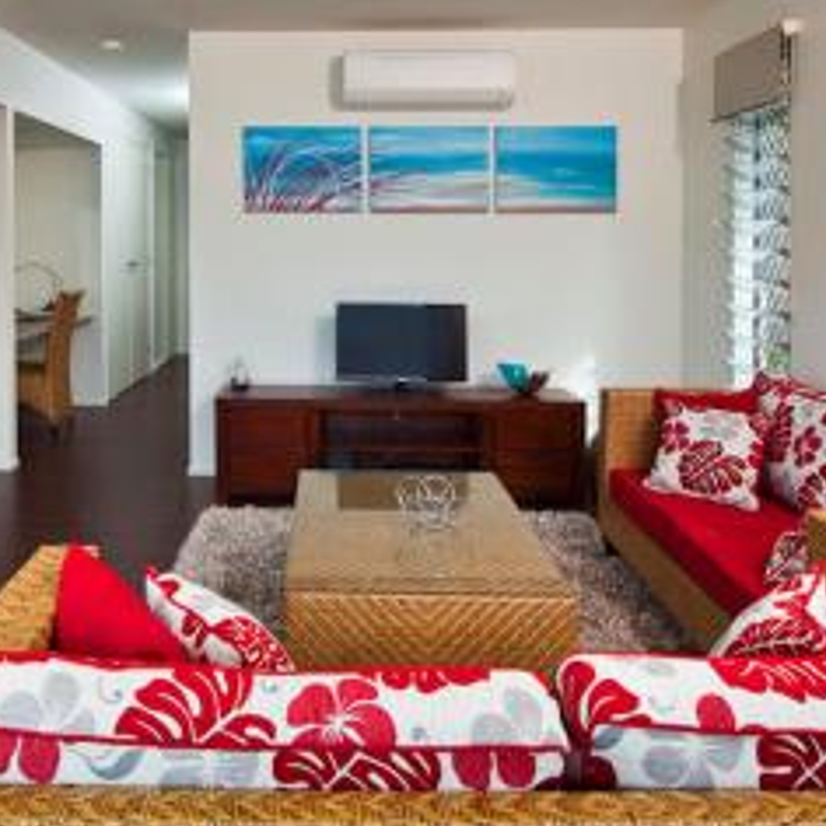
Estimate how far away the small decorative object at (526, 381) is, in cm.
612.5
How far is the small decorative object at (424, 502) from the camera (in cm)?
407.8
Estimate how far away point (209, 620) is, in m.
1.860
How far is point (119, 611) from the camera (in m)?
1.744
